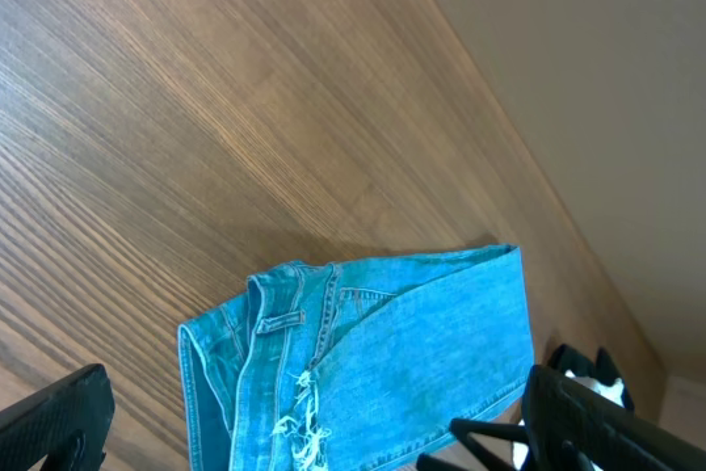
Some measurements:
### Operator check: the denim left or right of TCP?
Right

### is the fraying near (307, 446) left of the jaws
Yes

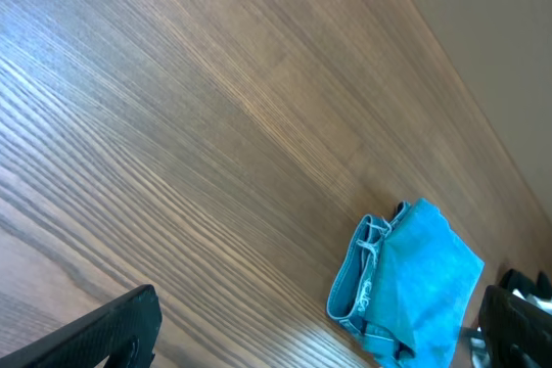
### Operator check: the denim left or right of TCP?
Right

